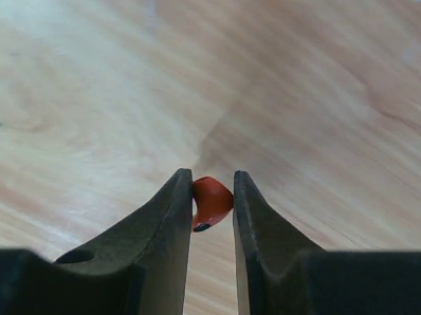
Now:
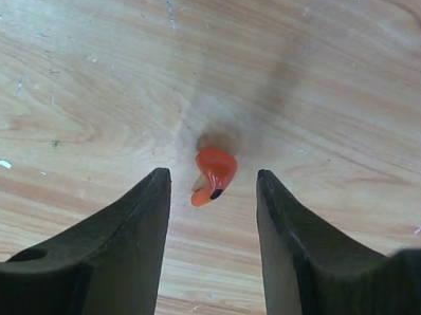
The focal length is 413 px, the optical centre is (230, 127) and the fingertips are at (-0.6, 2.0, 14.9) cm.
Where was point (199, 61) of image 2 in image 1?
[163, 80]
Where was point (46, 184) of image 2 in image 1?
out of view
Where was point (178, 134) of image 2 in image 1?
[125, 145]
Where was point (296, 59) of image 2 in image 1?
[256, 102]
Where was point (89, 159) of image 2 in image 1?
[27, 148]
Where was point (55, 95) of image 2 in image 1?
[11, 77]
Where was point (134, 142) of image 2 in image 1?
[79, 142]
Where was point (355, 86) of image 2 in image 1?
[304, 140]
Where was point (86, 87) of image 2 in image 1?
[45, 76]
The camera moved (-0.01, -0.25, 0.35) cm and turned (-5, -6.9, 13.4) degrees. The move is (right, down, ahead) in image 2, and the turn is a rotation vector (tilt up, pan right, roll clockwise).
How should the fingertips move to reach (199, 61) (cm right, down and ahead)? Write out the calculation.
In image 1: (163, 80)
Lens distortion: small
Corrected for the turn = (163, 80) rotated by (5, 6.9, -13.4) degrees = (199, 55)
Shift in y = 55 - 61 = -6 px, too small to triangulate
Depth: about 14.1 cm
Right of the camera = (x - centre x) * depth / focal length = (199 - 230) * 14.1 / 413 = -1.1 cm
Down from the camera = (y - centre y) * depth / focal length = (61 - 127) * 14.1 / 413 = -2.3 cm
From the fingertips = (right, down, depth) - fingertips = (-1.1, -2.3, 14.1) - (-0.6, 2.0, 14.9) = (-0.5, -4.3, -0.8) cm
Would closing now pinch that exact spot? no
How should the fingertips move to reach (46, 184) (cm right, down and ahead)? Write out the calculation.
In image 1: out of view, so can't triangulate
Depth: about 17.2 cm
Right of the camera = (x - centre x) * depth / focal length = (46 - 230) * 17.2 / 413 = -7.7 cm
Down from the camera = (y - centre y) * depth / focal length = (184 - 127) * 17.2 / 413 = 2.4 cm
From the fingertips = (right, down, depth) - fingertips = (-7.7, 2.4, 17.2) - (-0.6, 2.0, 14.9) = (-7.1, 0.4, 2.3) cm
Would closing now pinch that exact spot? no
